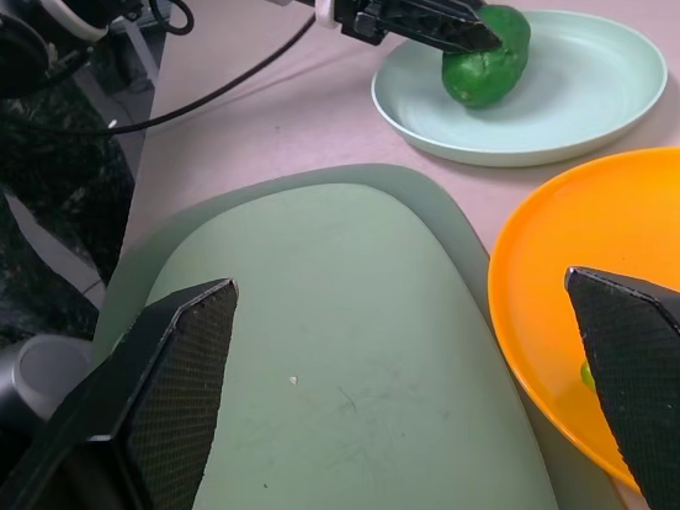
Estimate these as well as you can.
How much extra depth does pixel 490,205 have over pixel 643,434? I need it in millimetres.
207

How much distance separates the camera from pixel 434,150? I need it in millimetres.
308

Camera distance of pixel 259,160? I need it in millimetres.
351

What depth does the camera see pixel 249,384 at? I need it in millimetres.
228

